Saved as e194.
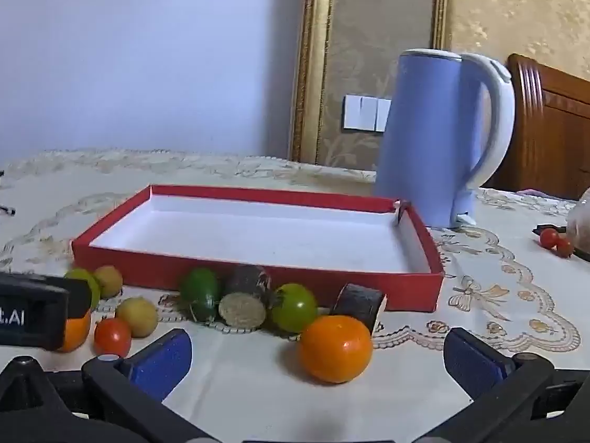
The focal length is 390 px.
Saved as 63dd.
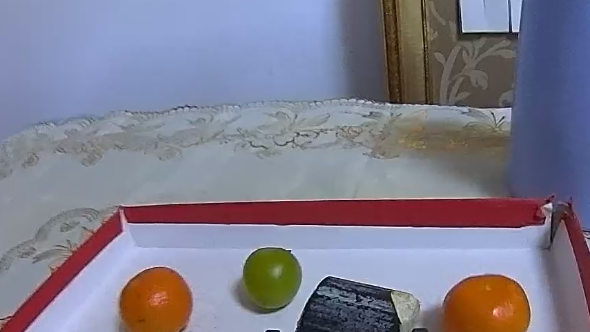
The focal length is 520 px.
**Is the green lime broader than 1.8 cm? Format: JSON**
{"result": true}

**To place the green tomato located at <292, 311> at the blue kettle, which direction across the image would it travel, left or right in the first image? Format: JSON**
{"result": "right"}

